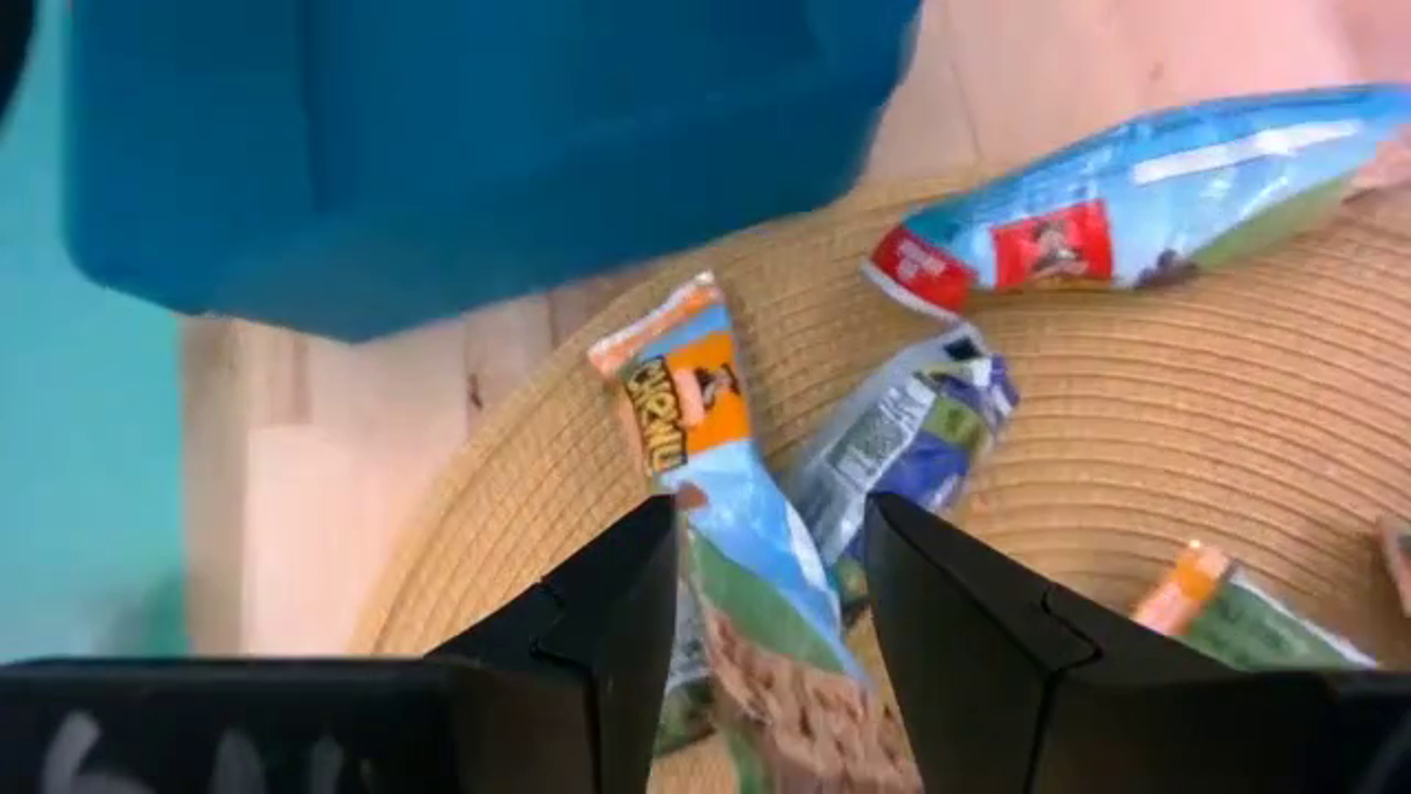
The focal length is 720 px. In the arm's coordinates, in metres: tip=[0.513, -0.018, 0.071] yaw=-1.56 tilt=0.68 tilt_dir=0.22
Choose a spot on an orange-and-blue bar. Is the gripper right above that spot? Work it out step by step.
Orange-and-blue bar: at (717, 506)
Going straight down, the gripper lands at: (793, 554)
Error right in the picture ~ -0.015 m
Error up in the picture ~ 0.010 m
Picture right, in the arm's axes = (cos(yaw), sin(yaw)) = (cos(-1.56), sin(-1.56)) = (0.011, -1.000)
Picture up, in the arm's axes = (-sin(yaw), cos(yaw)) = (1.000, 0.011)
Move = error right * picture right + error up * picture up = -0.015 * (0.011, -1.000) + 0.010 * (1.000, 0.011) = (0.010, 0.015) m
New position = tip + move = (0.513, -0.018) + (0.010, 0.015) = (0.523, -0.003) m
Distance to move = sqrt(0.010**2 + 0.015**2) = 0.018 m
Lined up (within 0.02 m)? 0.018 < 0.02, so yes
